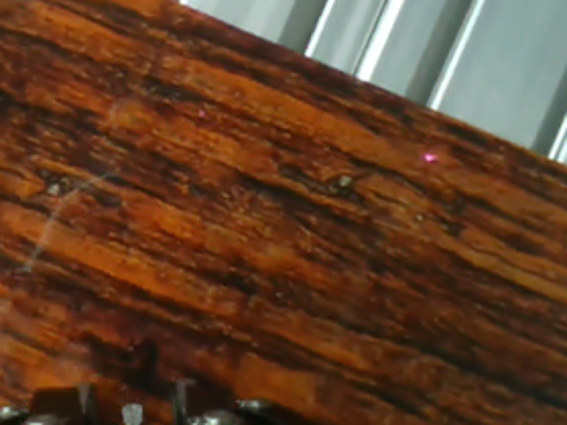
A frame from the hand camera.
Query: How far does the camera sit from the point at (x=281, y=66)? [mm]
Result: 266 millimetres
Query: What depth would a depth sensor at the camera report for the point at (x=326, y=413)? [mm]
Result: 279 millimetres
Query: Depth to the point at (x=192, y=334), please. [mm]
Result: 270 millimetres
